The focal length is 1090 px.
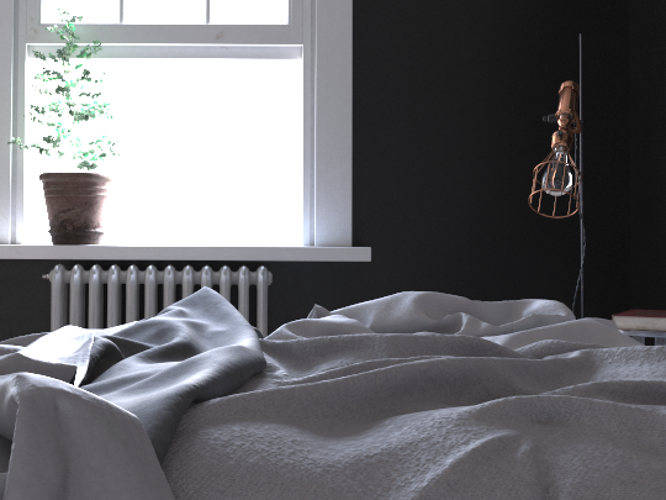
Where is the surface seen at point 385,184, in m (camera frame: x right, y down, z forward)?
(0.26, -0.33, 5.49)

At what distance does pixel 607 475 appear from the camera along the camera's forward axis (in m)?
1.47

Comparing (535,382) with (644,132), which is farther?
(644,132)

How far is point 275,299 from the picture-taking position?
545 cm

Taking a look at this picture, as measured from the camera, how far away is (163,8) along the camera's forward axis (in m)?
5.30

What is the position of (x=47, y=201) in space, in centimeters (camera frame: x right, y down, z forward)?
(-136, -23, 510)

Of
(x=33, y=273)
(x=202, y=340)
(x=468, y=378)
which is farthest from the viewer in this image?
(x=33, y=273)

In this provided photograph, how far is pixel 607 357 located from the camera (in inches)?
85.7

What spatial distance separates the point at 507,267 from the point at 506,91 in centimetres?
87

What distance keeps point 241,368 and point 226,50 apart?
3.71 metres

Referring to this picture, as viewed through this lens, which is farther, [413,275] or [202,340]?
[413,275]

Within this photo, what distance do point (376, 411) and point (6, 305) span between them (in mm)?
3921

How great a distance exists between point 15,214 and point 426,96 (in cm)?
212

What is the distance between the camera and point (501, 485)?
4.73 ft

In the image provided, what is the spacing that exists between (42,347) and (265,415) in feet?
3.00

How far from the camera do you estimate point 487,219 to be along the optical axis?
5.54m

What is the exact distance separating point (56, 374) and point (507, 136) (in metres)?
4.29

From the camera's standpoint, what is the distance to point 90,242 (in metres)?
5.11

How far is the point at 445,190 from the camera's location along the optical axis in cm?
552

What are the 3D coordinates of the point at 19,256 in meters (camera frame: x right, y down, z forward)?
(-1.48, 0.03, 5.04)

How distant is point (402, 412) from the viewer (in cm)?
181

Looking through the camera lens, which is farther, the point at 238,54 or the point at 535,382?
the point at 238,54

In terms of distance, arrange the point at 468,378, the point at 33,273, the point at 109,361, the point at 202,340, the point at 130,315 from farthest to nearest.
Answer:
the point at 33,273 > the point at 130,315 > the point at 202,340 > the point at 109,361 > the point at 468,378
